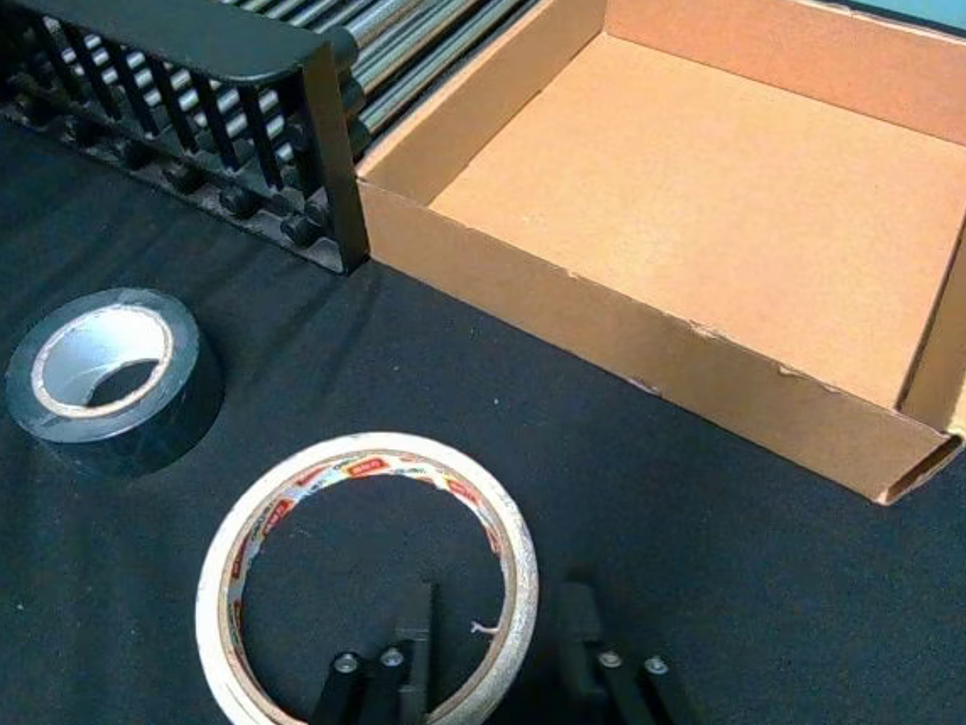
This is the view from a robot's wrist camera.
How wide must the gripper open to fit around the roll seen at [115, 332]? Use centimetres. No need to be exact. Number only.
6
What is the distance between the brown box seen at [737, 196] and the white tape seen at [370, 453], measured point to point? Use centimetres. No need to be exact. Number only.
19
Compute the depth of the white tape in camera coordinates. Use centimetres. No need to be exact. Number only.
21
